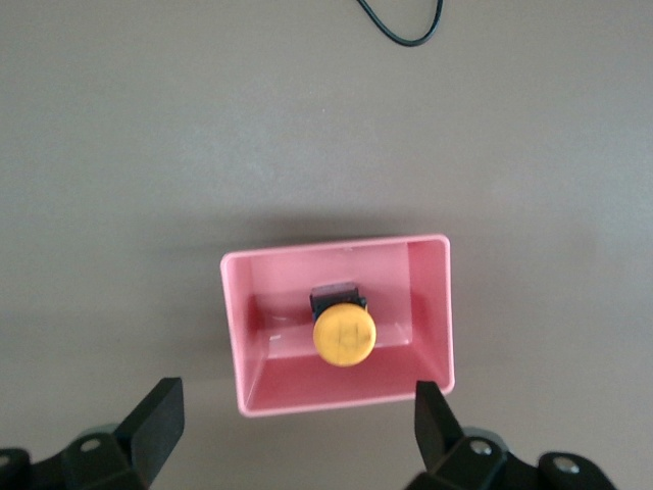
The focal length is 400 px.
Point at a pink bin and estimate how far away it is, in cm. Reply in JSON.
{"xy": [400, 273], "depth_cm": 32.1}
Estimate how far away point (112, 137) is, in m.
0.29
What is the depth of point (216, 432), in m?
0.33
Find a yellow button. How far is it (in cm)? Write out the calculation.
Pixel: (345, 329)
Edges: (313, 334), (375, 334)
Apparent size = 375 - 313 = 62 px
Real size ≈ 3.8 cm
Distance from the camera = focal length · real size / apparent size = 400 · 3.8 / 62 = 24.5 cm
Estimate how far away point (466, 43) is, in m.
0.30
